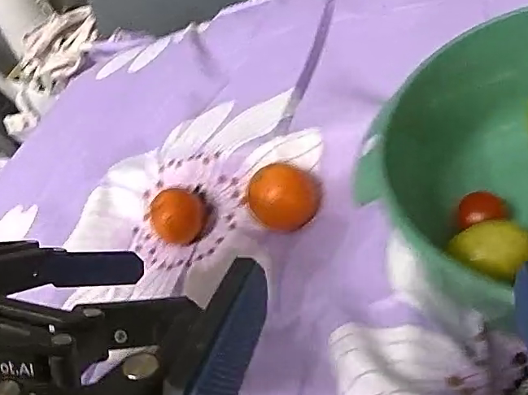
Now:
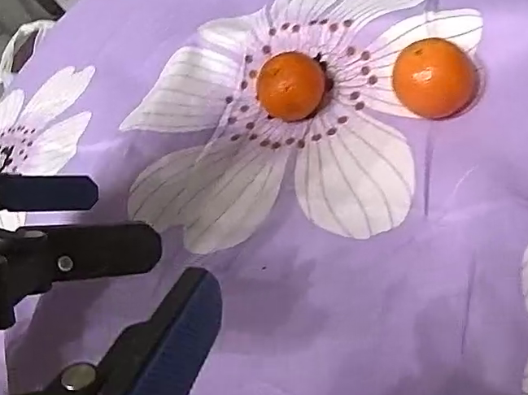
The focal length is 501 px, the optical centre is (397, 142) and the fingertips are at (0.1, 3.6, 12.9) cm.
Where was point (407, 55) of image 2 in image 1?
[255, 181]
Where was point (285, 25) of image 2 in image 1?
[171, 162]
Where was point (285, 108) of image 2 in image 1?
[172, 236]
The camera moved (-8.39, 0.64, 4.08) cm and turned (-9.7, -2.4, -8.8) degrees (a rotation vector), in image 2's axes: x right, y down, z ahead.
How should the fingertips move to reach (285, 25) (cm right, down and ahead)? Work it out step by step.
Match in image 1: (171, 162)
Lens distortion: too large to triangulate
Depth by eye ≈ 33.3 cm
Right of the camera ≈ -7.7 cm
Down from the camera ≈ -8.0 cm
Offset = (right, down, depth) - fingertips = (-7.7, -8.0, 33.3) - (0.1, 3.6, 12.9) = (-7.8, -11.6, 20.4) cm
Between the fingers? no
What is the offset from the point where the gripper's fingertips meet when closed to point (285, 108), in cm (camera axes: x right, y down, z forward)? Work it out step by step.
Match in image 1: (172, 236)
Lens distortion: too large to triangulate
Depth by eye ≈ 29.9 cm
Right of the camera = (x - centre x) · depth / focal length = (285 - 397) · 29.9 / 501 = -6.7 cm
Down from the camera = (y - centre y) · depth / focal length = (108 - 142) · 29.9 / 501 = -2.0 cm
Offset = (right, down, depth) - fingertips = (-6.7, -2.0, 29.9) - (0.1, 3.6, 12.9) = (-6.8, -5.6, 17.0) cm
Between the fingers? no
